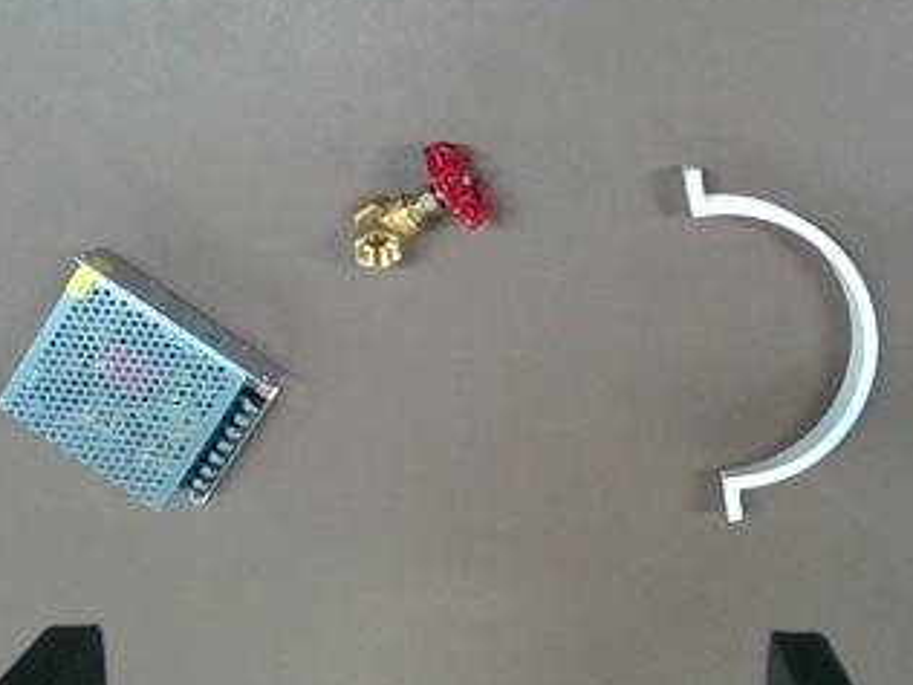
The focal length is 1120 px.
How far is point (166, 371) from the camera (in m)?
0.62
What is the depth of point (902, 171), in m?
0.61
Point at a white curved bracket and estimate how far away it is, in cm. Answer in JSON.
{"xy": [712, 206], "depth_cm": 59.8}
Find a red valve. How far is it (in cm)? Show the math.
Pixel: (460, 192)
Edges: (434, 142), (478, 224)
Span in pixels = sqrt((478 - 434)**2 + (224 - 142)**2) = 93 px
Actual span ~ 4.8 cm
Depth = focal length * actual span / span in pixels = 1120 * 4.8 / 93 = 57.8 cm
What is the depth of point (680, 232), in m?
0.62
